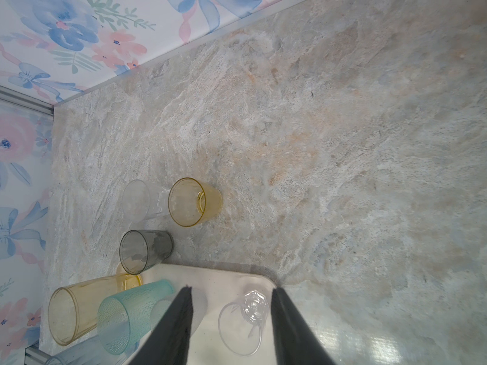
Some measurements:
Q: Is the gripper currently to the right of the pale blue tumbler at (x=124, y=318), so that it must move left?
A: yes
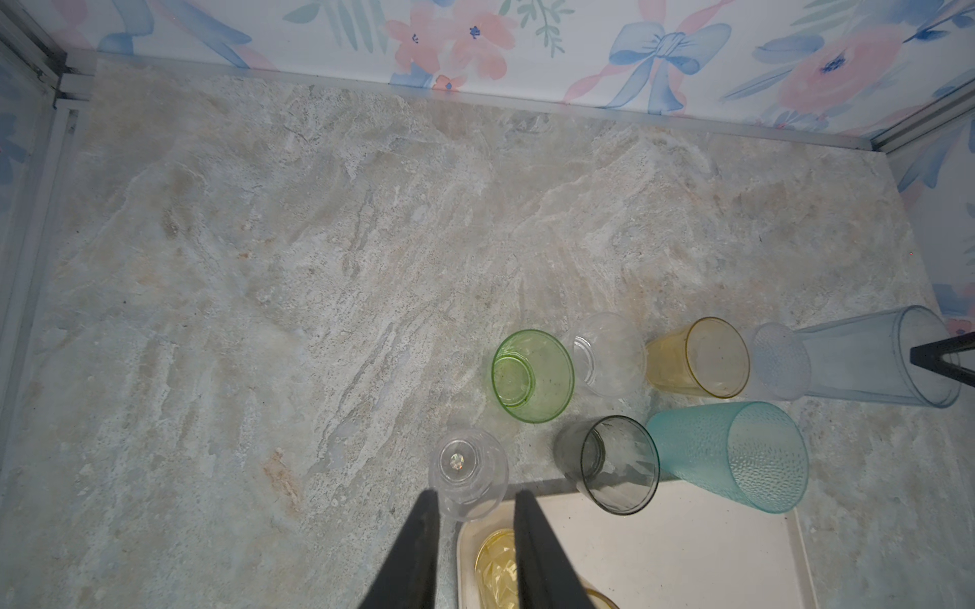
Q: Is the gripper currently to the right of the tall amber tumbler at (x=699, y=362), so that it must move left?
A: no
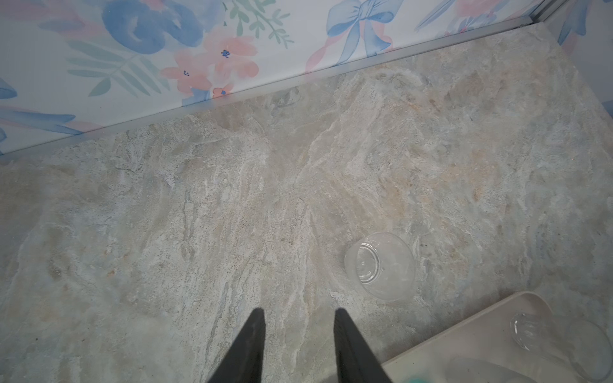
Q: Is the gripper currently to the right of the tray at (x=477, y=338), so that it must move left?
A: no
